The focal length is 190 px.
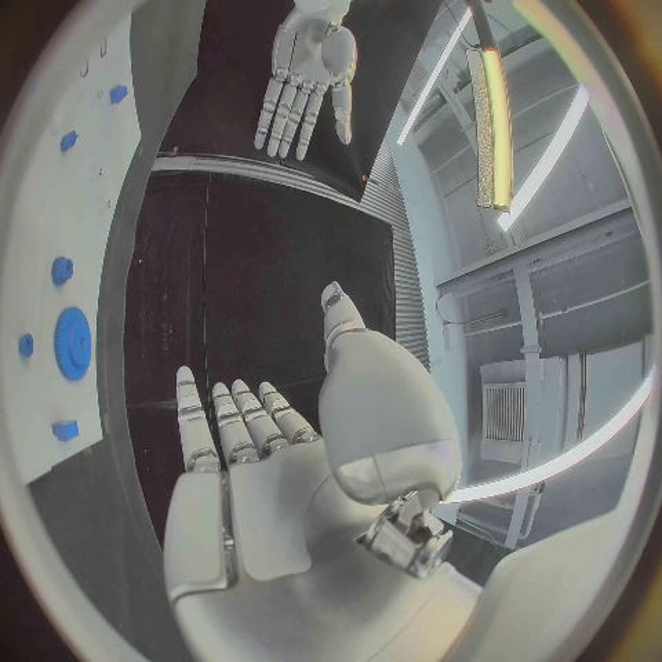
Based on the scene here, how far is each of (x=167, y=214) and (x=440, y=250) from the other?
7.960 ft

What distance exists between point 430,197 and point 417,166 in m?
0.403

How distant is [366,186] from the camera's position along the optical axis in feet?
3.988

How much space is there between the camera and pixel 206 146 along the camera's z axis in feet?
2.019

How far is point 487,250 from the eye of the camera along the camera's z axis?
172.5 cm

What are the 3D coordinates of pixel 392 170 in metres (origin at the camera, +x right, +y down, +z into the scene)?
(0.674, -1.280, 1.527)

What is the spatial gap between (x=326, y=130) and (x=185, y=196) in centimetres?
80.9

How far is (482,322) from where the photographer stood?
6.173 ft

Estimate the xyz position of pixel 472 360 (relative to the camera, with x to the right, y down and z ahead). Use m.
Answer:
(1.957, 0.320, 2.002)

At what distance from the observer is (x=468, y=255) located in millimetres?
1946

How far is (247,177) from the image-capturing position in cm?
72.3

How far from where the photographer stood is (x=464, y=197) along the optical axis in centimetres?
187.8

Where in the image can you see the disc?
[72,344]

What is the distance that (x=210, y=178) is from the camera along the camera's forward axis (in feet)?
2.074

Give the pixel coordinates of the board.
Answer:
(55,166)
